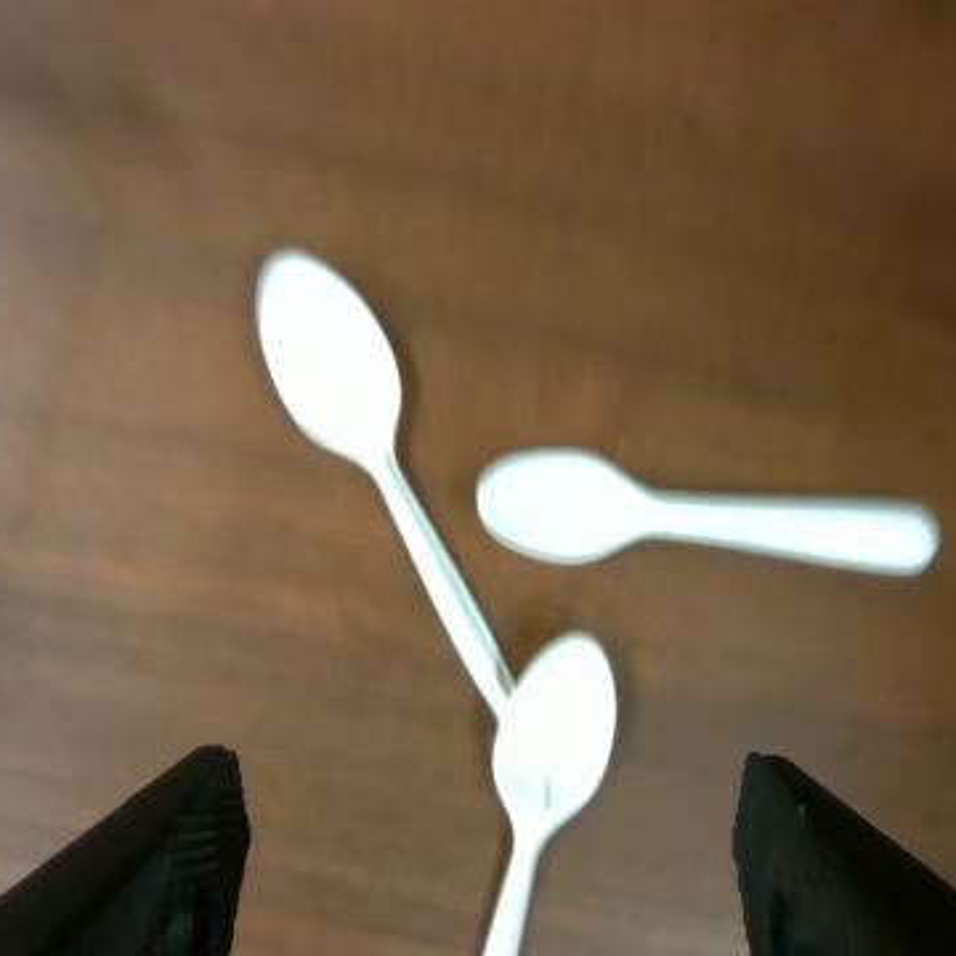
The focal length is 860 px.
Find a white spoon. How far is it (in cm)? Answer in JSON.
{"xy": [564, 505], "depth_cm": 28.5}
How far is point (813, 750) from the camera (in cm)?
28.9
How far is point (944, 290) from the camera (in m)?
0.309
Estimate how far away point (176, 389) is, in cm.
27.6
